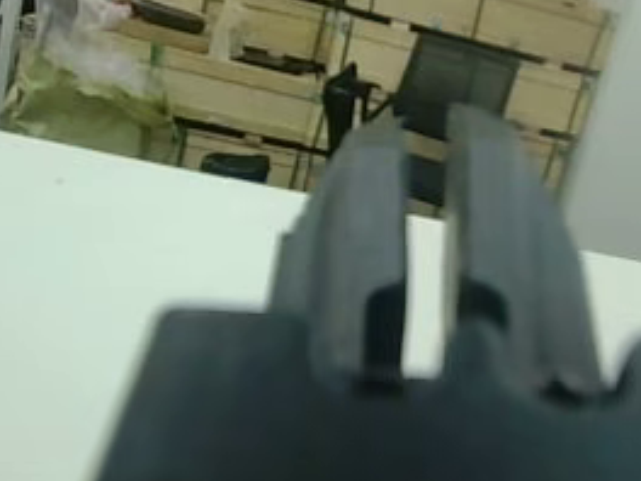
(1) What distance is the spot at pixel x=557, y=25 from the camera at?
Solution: 2.94 m
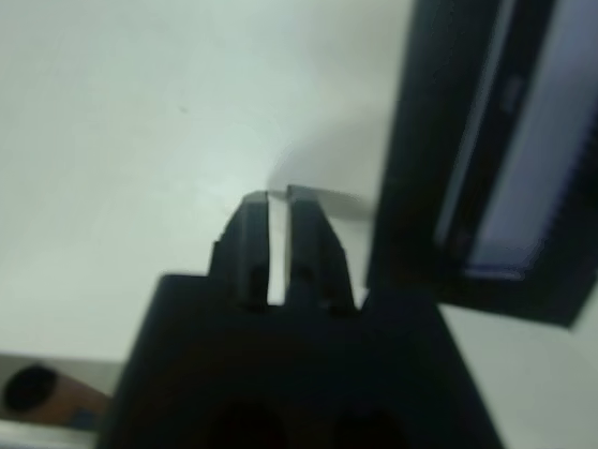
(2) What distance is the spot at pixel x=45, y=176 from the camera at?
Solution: 0.16 m
